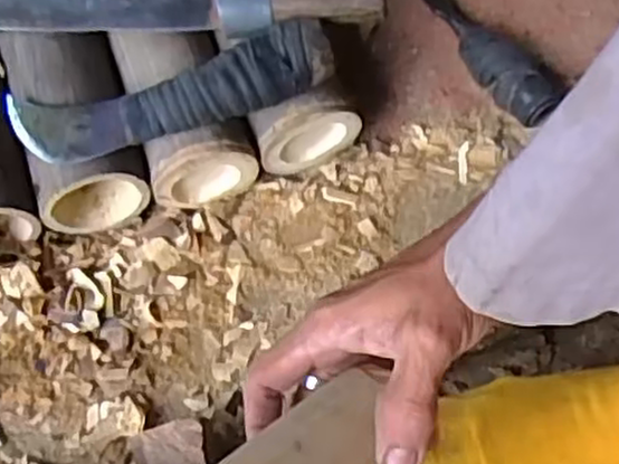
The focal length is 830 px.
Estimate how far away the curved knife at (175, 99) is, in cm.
52.8
